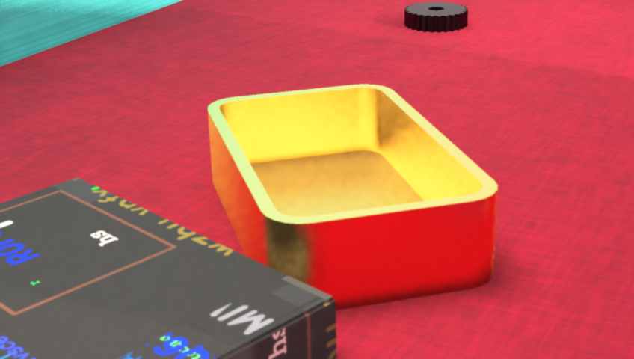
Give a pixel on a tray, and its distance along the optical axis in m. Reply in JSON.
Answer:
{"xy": [347, 173], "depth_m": 0.399}

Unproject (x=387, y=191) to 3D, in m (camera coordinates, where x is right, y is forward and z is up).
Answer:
(0.027, 0.381, -0.005)

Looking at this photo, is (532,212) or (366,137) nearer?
(532,212)

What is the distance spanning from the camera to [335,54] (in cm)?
56.5

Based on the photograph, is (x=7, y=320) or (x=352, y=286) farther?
(x=352, y=286)

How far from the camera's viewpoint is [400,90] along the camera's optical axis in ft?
1.655

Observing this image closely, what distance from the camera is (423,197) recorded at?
373mm

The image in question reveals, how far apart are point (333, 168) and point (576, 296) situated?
0.124 metres

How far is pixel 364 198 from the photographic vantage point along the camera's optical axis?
37.6 cm

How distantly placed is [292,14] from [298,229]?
381 millimetres

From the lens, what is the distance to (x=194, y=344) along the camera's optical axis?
0.839ft

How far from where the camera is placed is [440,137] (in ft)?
1.166

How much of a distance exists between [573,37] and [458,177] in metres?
0.284

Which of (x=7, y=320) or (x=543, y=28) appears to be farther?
(x=543, y=28)

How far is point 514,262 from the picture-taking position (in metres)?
0.333

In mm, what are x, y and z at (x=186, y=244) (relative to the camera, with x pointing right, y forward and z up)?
(-40, 308, -20)

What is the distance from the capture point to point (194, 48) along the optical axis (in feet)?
1.915

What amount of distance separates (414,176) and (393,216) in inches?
3.23
